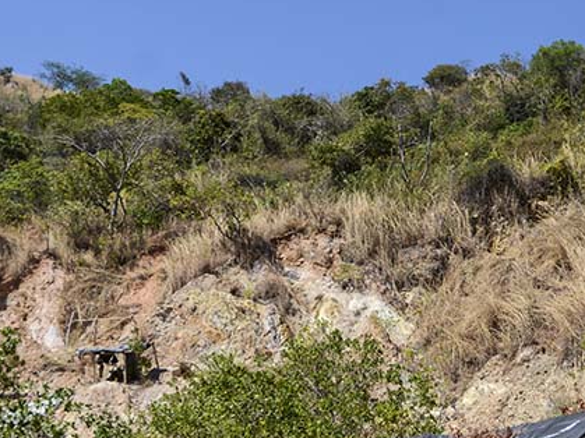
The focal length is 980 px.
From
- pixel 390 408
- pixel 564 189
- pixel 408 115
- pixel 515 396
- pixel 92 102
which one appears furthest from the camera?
pixel 92 102

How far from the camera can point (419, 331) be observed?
19573 millimetres

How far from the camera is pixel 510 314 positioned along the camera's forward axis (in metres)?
18.5

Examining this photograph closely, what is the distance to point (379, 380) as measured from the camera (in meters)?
14.7

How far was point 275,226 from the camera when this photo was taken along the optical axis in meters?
22.9

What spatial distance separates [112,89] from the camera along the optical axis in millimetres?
44216

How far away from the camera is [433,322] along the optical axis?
19427mm

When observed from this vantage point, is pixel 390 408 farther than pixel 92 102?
No

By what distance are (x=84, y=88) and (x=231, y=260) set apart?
3214cm

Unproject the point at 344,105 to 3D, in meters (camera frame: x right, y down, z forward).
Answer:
(1.94, -4.30, 37.89)

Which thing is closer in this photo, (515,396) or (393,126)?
(515,396)

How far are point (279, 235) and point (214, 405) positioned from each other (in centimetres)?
964

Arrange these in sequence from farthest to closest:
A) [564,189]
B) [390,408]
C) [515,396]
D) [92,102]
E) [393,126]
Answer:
[92,102], [393,126], [564,189], [515,396], [390,408]

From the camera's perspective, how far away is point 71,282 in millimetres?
22980

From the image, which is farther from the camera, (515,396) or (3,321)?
(3,321)

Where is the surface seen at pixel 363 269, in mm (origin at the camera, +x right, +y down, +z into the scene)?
(1561, 1128, 21642)

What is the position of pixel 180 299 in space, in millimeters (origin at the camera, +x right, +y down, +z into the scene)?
(-2510, 1800, 21831)

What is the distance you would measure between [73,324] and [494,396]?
10.1 m

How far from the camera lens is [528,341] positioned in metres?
18.0

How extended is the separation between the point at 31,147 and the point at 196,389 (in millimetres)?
24590

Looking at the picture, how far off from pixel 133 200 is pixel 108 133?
17.9 feet

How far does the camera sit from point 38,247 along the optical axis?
23.9 m

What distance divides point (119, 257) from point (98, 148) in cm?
614
